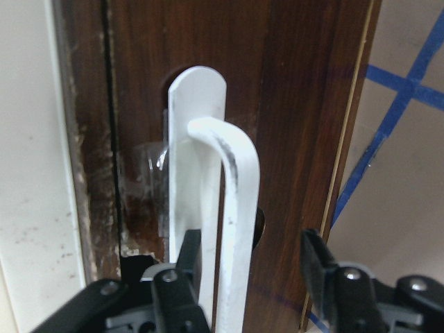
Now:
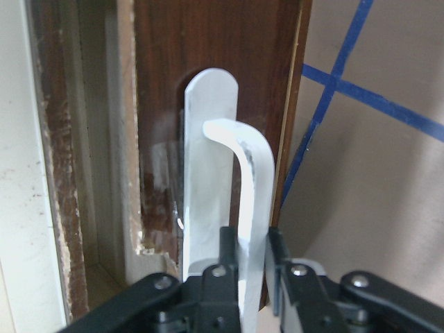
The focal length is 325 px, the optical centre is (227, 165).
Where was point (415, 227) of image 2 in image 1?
out of view
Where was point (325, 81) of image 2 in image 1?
[397, 86]
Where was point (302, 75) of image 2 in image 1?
[367, 79]
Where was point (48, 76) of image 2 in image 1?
[85, 100]
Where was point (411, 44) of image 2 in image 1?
out of view
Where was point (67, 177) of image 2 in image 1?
[107, 230]
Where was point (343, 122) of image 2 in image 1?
[420, 136]
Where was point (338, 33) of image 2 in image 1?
[419, 28]
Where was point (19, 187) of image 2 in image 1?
[44, 248]
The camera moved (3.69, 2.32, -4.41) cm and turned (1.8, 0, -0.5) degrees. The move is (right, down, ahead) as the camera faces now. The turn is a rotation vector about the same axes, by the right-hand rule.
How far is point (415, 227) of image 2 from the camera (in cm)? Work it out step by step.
Match in image 1: out of view, so can't triangulate
Depth ≈ 24.0 cm
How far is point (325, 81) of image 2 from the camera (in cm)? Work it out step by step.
Match in image 1: (397, 86)
Lens distortion: small
Corrected for the turn = (397, 86) rotated by (-1.8, 0, 0.5) degrees = (396, 98)
Parallax in x = 396 - 325 = 71 px
Pixels from centre = 396 - 227 = 169 px
Depth = (focal length * move right - pixels from centre * move ahead) / parallax = (325 * 3.69 - 169 * (-4.41)) / 71 = (1199.25 - (-745.29)) / 71 = 1944.54 / 71 = 27.4 cm
